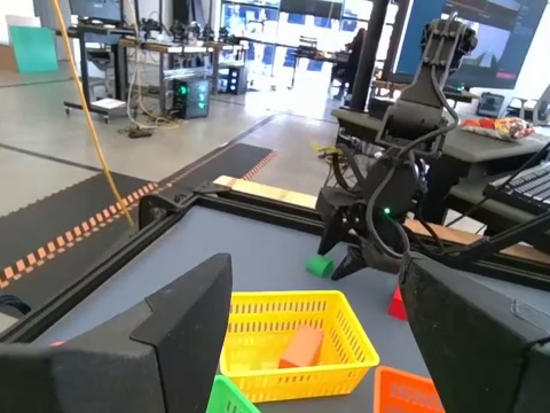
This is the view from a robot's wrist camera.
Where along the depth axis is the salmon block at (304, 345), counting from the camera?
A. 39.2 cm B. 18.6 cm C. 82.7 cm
A

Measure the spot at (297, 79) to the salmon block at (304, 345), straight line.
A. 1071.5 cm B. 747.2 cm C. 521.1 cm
C

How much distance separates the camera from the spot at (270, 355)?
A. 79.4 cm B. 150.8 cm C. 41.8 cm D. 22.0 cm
C

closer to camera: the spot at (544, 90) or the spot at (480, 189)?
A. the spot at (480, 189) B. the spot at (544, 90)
A

